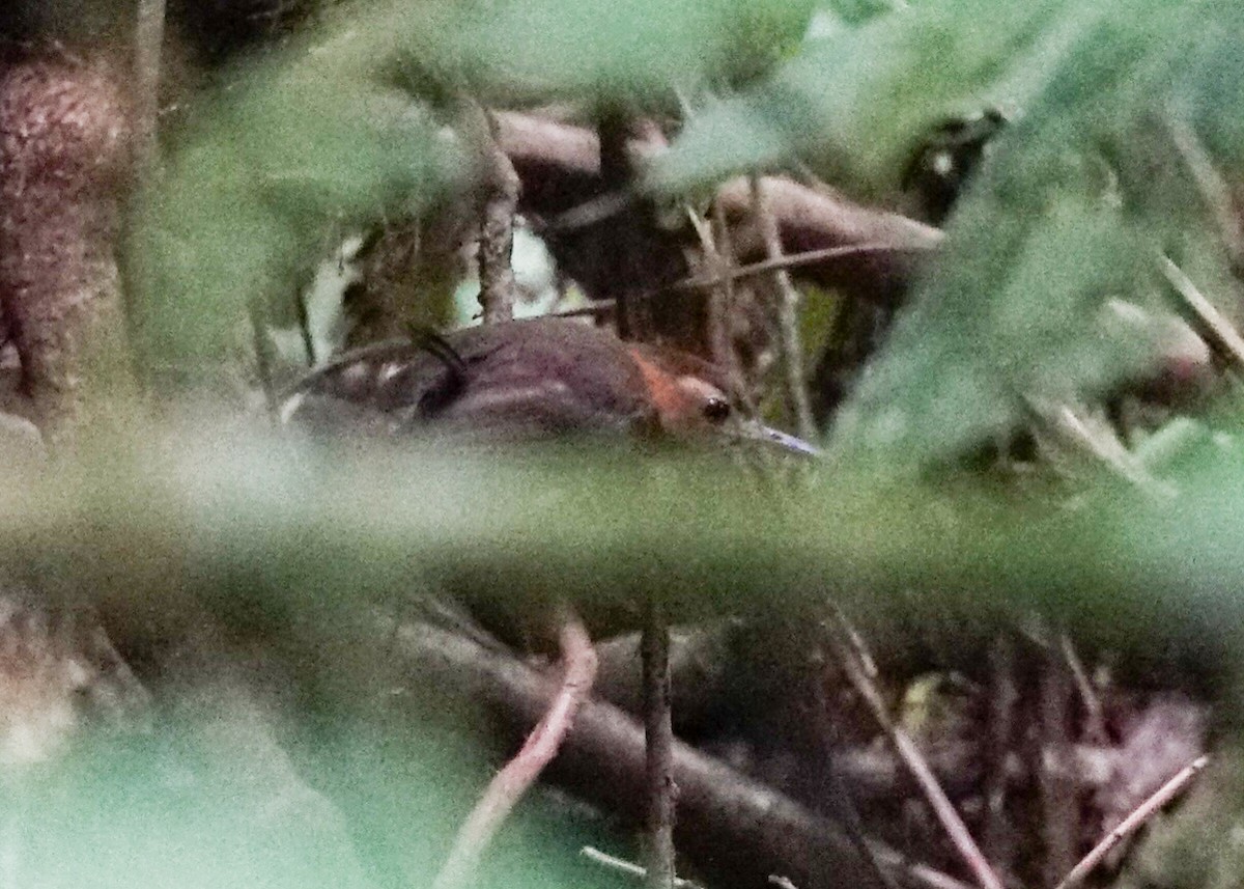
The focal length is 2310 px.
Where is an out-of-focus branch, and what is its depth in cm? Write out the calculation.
Location: (790, 204)
Edges: (499, 141), (921, 260)
Size in pixels = √((921 − 499)² + (260 − 141)²) = 438 px
Actual size ≈ 16.8 cm
Depth = focal length × actual size ÷ size in pixels = 2310 × 16.8 ÷ 438 = 88.6 cm
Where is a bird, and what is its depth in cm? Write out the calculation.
Location: (522, 387)
Edges: (294, 384), (814, 447)
Size in pixels = √((814 − 294)² + (447 − 384)²) = 524 px
Actual size ≈ 16.9 cm
Depth = focal length × actual size ÷ size in pixels = 2310 × 16.9 ÷ 524 = 74.5 cm
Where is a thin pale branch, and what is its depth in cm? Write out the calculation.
Location: (498, 228)
Edges: (485, 111), (498, 321)
Size in pixels = √((498 − 485)² + (321 − 111)²) = 210 px
Actual size ≈ 8.0 cm
Depth = focal length × actual size ÷ size in pixels = 2310 × 8.0 ÷ 210 = 88.0 cm
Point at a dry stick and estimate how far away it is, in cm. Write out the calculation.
Location: (784, 317)
Edges: (754, 173), (809, 440)
Size in pixels = √((809 − 754)² + (440 − 173)²) = 273 px
Actual size ≈ 11.9 cm
Depth = focal length × actual size ÷ size in pixels = 2310 × 11.9 ÷ 273 = 100.7 cm
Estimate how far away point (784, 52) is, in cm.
66.7
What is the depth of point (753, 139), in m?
0.69
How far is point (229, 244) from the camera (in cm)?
67.5
